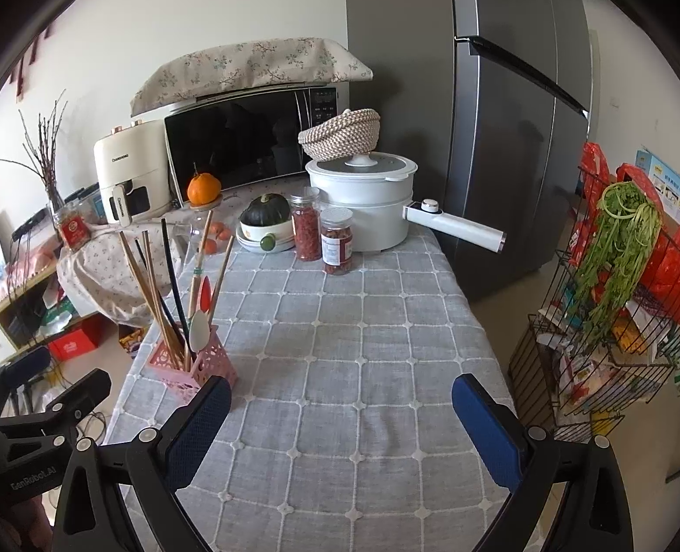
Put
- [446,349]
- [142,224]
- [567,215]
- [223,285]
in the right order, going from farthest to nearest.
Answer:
[567,215] > [142,224] > [223,285] > [446,349]

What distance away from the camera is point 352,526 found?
0.591ft

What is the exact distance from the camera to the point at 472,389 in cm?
8.6

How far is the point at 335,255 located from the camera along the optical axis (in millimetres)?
494

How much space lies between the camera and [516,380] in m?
0.55

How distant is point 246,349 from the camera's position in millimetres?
384

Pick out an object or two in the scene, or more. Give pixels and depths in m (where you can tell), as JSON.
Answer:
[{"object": "microwave", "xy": [249, 138], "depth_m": 0.594}, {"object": "holder", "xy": [190, 365]}, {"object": "white pot", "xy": [363, 208], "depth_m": 0.497}, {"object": "green squash", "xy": [265, 223], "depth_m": 0.564}]

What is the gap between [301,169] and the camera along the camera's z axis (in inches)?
27.79

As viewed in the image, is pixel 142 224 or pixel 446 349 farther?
pixel 142 224

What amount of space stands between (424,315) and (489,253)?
46.3 cm

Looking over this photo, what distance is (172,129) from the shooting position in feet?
1.59

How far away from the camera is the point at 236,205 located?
2.102ft

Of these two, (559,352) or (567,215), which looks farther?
(567,215)

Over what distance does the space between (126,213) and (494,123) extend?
92.3 cm

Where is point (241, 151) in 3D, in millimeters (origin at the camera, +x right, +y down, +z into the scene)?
(-250, -322, 606)

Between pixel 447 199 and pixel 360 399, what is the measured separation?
0.53 meters

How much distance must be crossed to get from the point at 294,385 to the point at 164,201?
657 millimetres

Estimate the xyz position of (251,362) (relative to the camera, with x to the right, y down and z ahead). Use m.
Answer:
(-0.130, 0.124, 0.365)
